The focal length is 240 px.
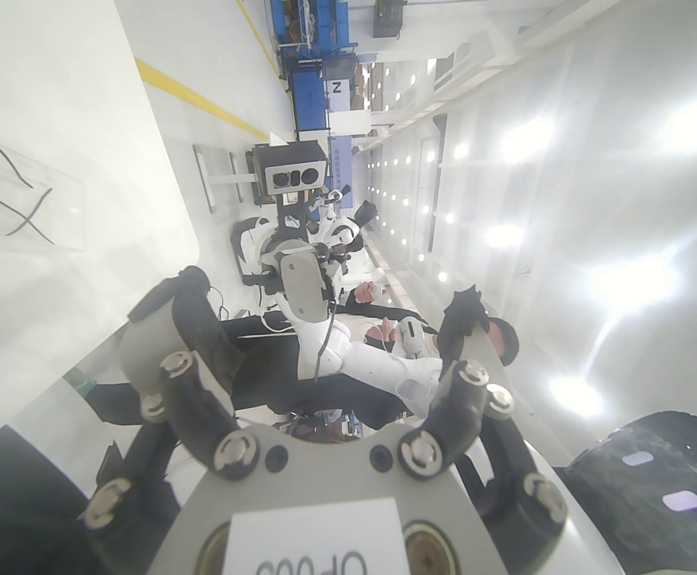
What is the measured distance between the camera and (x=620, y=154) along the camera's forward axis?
2264mm

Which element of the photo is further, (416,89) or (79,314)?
(416,89)

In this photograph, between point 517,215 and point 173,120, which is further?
point 517,215

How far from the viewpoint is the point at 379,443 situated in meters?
0.065

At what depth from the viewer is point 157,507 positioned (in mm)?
67

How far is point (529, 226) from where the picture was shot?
3387 mm

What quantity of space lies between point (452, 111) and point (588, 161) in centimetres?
365.6

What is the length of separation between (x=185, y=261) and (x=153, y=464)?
561 mm

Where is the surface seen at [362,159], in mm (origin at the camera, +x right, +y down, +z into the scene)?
(891, -4048, 7809)

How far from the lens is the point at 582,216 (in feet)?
8.752

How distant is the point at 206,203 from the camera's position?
190.0cm

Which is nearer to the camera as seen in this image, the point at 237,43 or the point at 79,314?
the point at 79,314

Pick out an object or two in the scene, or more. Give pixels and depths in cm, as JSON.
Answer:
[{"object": "ceiling lights", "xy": [502, 237], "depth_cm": 392.6}]

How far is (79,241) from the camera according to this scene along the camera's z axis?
0.306 meters

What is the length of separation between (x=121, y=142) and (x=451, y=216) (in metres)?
6.029

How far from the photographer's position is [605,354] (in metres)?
2.617

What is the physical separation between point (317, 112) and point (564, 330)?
6.095 m

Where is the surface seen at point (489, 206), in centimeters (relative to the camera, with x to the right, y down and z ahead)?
(271.2, -138.5, 426.2)
